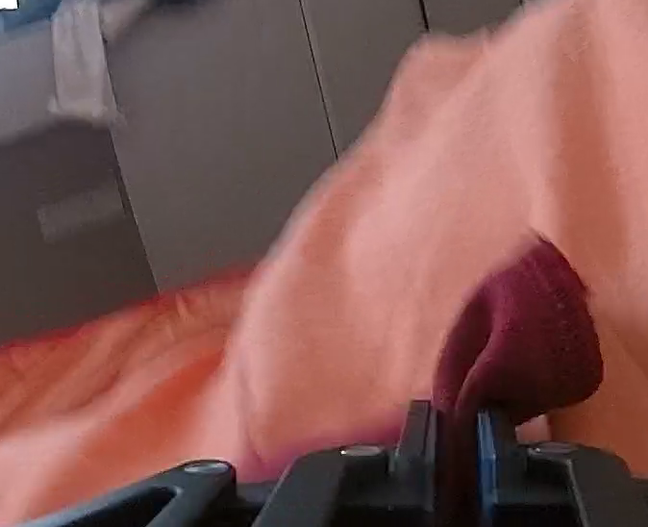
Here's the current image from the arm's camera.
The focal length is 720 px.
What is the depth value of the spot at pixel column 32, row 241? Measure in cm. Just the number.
187.3
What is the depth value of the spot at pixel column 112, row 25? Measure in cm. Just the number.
131.7
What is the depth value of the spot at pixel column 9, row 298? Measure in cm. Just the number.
187.8
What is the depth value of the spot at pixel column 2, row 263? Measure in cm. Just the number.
185.6
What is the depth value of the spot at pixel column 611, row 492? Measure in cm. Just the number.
7.8
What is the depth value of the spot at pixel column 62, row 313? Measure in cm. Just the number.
192.8
